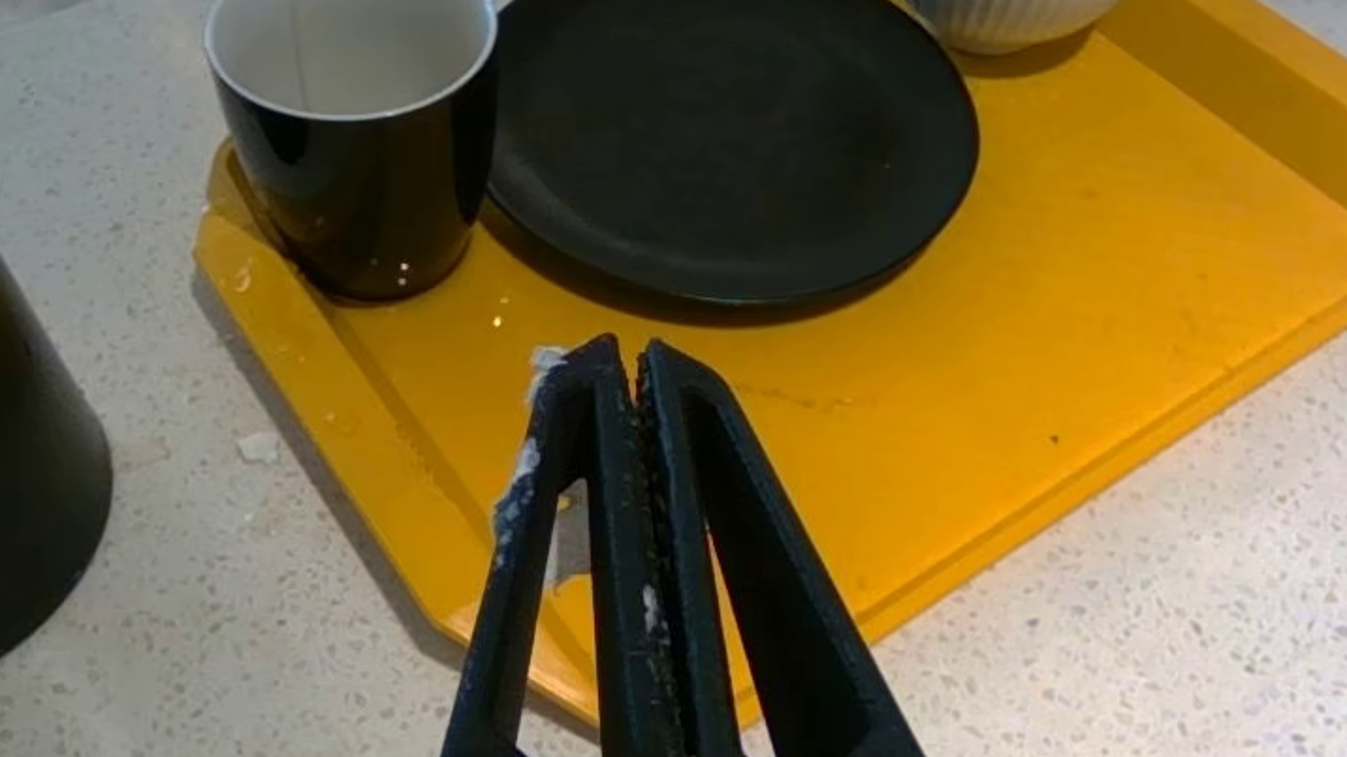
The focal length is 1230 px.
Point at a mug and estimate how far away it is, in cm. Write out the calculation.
Pixel: (352, 31)
Endpoints: (226, 118), (495, 118)
Apparent span = 495 - 226 = 269 px
True span ~ 8.3 cm
Depth = focal length * true span / apparent span = 1230 * 8.3 / 269 = 38.0 cm
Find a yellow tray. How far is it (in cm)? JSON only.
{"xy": [1197, 219], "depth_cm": 47.4}
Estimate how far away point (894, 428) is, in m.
0.416
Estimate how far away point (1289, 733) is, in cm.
35.7
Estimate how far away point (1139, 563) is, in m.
0.388
